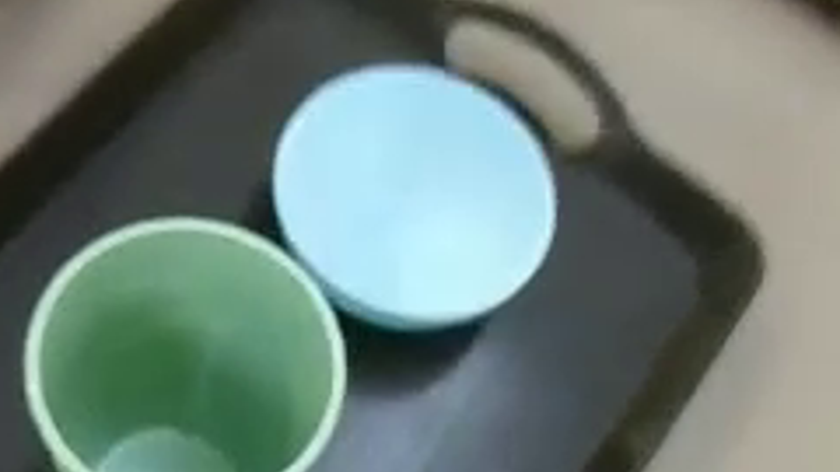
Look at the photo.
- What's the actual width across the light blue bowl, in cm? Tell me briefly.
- About 11.5 cm across.
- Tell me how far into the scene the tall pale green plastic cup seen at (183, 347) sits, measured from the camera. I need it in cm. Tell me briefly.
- About 42.5 cm from the camera.
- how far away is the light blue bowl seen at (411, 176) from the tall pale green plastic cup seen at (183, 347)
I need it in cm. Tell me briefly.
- Close to 13.7 cm.
